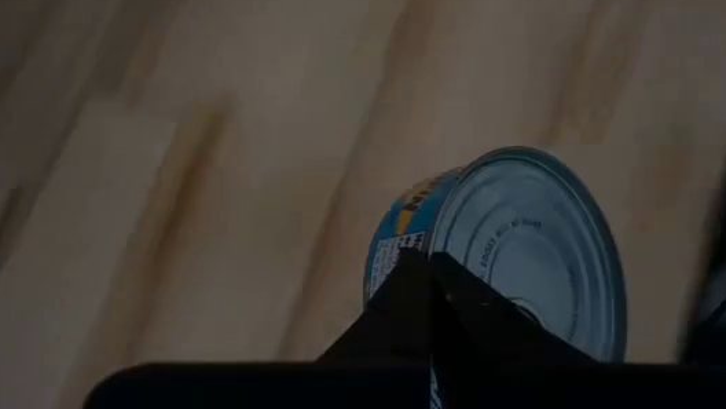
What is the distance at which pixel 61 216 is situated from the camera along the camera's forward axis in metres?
0.220

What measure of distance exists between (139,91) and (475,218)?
0.187m

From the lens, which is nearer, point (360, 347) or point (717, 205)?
point (360, 347)

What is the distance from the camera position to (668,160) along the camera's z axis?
0.343 metres

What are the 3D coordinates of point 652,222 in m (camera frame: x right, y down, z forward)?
(0.232, 0.014, 0.340)

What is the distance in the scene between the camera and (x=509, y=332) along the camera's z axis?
2.59 inches

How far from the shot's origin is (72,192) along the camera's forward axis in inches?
8.69

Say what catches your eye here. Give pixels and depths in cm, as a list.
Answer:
- blue-labelled tin (501, 256): 12.3 cm

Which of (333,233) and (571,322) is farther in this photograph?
(333,233)

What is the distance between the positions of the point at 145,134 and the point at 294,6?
105 mm

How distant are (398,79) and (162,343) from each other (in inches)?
7.69

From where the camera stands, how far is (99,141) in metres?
0.223

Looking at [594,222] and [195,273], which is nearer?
[594,222]

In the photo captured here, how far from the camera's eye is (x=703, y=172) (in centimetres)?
35.6

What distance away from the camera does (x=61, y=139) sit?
218mm

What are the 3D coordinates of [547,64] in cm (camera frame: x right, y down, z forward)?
(13.0, -9.8, 30.1)

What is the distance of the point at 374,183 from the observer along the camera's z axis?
267 millimetres
